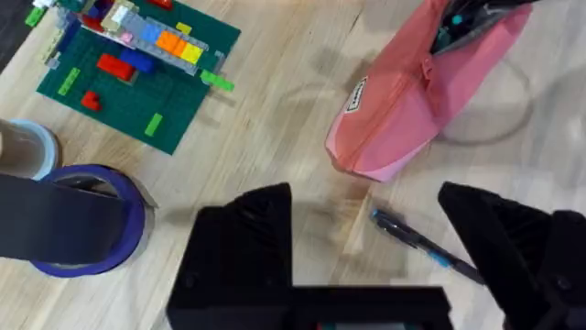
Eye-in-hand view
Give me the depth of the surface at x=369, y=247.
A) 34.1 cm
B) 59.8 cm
A
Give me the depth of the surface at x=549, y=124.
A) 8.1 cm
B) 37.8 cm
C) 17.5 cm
B
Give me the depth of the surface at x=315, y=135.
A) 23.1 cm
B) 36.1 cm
B
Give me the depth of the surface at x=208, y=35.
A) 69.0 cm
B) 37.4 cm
B
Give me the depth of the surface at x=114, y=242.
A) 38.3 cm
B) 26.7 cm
B
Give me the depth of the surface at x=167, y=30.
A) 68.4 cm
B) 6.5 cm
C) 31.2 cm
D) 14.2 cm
C
